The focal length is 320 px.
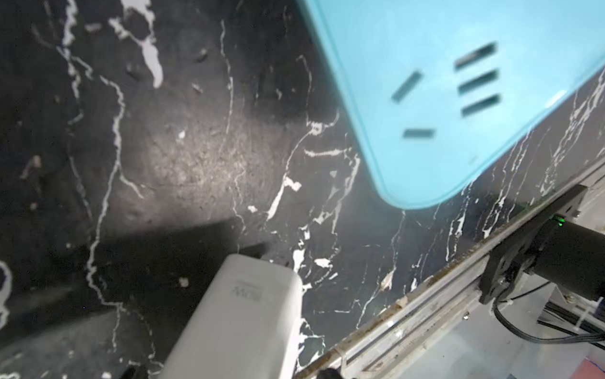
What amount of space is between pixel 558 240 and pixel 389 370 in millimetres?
233

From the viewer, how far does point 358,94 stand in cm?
8.6

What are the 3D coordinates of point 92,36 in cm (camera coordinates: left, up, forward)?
(5.0, 3.4, 7.0)

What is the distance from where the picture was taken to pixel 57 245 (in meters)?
0.08

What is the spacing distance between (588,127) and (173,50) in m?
0.43

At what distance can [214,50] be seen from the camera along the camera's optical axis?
0.09 m

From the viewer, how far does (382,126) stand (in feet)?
0.30

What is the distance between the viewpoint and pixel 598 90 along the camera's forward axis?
354mm

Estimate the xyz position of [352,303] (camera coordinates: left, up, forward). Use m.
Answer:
(-0.029, -0.067, 0.210)

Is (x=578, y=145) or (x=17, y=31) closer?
(x=17, y=31)

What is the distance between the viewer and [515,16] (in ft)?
0.26

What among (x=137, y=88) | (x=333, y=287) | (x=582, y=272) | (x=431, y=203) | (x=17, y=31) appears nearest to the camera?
(x=17, y=31)

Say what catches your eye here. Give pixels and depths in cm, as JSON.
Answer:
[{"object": "socket", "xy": [457, 46], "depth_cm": 8.0}, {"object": "plug", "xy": [233, 371], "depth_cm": 8.7}]

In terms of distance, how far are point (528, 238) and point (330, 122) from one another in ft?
1.11

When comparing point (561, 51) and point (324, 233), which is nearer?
point (561, 51)

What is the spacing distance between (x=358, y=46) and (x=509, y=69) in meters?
0.04

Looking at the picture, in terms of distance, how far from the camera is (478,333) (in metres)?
0.46

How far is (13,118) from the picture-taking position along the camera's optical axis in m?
0.06
